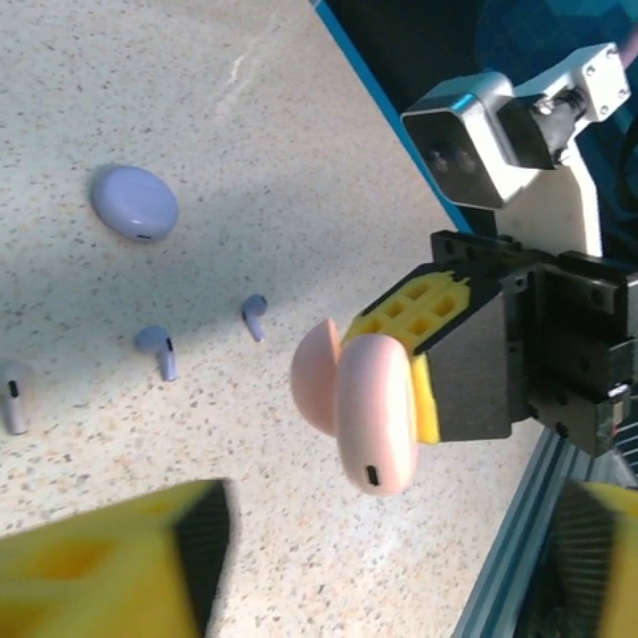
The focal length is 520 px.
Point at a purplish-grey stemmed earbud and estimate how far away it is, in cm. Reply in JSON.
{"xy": [152, 339], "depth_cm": 28.7}
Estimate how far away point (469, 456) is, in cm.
47.2
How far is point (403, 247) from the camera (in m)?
0.567
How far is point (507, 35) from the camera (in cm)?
66.6
